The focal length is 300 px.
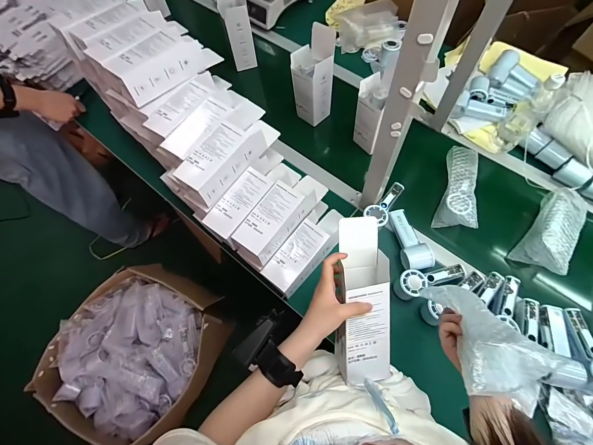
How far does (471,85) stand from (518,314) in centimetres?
62.1

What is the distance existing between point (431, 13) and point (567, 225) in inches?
23.58

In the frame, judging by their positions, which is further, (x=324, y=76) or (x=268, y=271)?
(x=324, y=76)

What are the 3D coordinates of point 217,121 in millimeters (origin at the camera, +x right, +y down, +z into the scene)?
(-170, -216, 647)

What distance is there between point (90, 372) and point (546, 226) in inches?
53.17

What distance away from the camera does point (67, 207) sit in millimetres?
1170

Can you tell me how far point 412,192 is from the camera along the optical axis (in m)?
1.011

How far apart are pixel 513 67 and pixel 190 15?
1.364 meters

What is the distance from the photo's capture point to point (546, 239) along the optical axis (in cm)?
63.7

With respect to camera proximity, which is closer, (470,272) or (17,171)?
(470,272)

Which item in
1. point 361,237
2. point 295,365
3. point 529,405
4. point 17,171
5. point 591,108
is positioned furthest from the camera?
point 17,171

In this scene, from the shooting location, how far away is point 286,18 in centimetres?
119.1

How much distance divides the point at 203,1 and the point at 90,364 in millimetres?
1453

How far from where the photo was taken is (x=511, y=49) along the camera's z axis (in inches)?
33.42

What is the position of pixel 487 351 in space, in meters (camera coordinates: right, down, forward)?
(0.220, 0.149, 0.340)

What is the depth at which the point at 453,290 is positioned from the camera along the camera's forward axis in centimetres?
45.6

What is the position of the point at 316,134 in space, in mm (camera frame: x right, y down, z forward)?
(74, -322, 1099)

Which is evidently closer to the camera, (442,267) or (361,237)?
(361,237)

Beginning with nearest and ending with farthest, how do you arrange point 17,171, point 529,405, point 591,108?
point 529,405, point 591,108, point 17,171

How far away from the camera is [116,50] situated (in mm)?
650

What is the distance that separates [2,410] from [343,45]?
2.187m

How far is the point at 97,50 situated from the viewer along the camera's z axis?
2.149ft

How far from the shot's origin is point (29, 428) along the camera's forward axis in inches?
57.67
